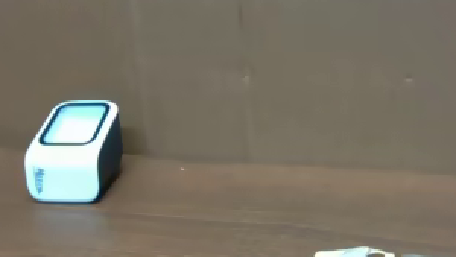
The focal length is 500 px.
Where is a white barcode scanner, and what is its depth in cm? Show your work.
Pixel: (72, 161)
Edge pixels: (28, 151), (122, 151)
Size in the image = 122 − 28 = 94 px
Real size ≈ 11.3 cm
Distance from the camera = focal length × real size / size in the image = 500 × 11.3 / 94 = 60.1 cm
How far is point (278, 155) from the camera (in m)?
0.642
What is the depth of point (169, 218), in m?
0.526
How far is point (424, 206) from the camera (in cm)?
51.7
